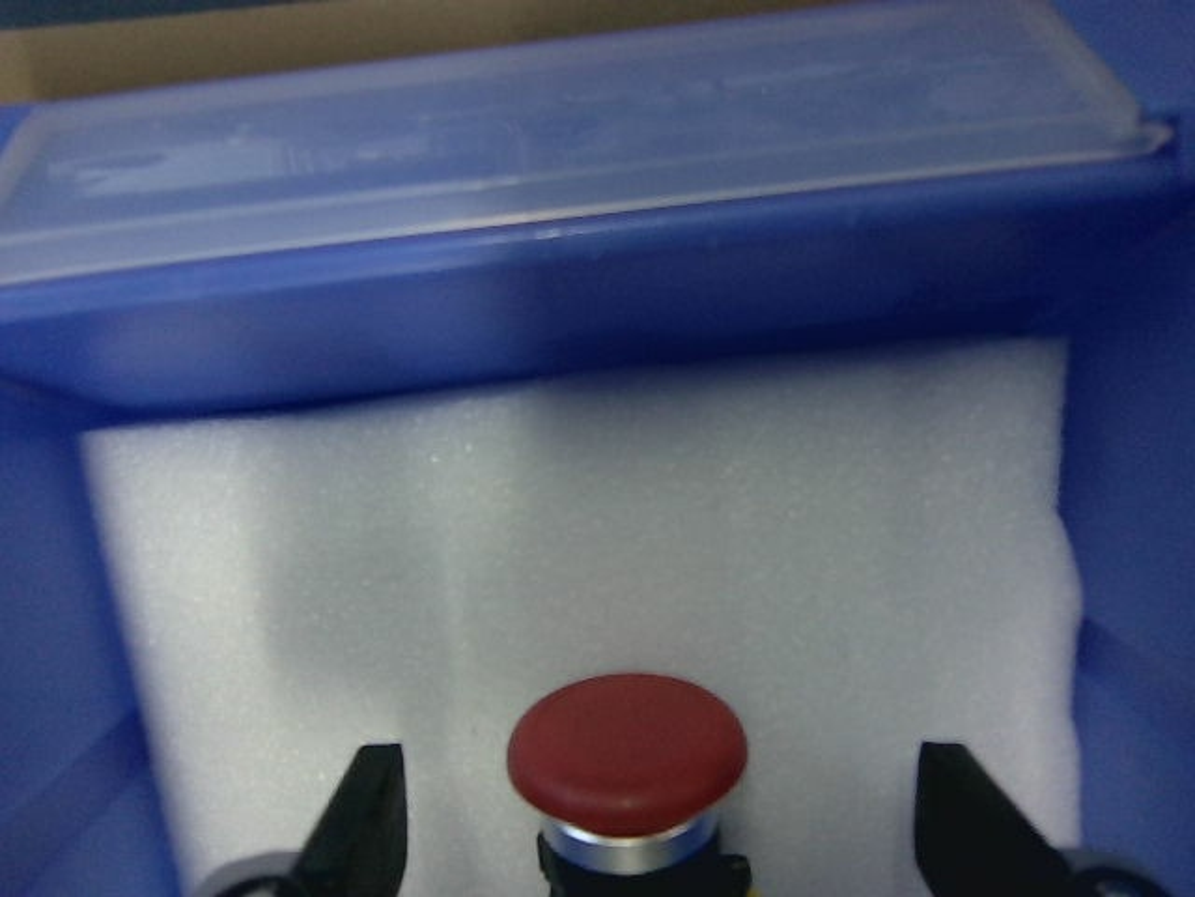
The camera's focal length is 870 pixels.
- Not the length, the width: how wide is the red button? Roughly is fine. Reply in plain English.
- I'd estimate 4 cm.
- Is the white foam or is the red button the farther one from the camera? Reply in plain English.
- The white foam is more distant.
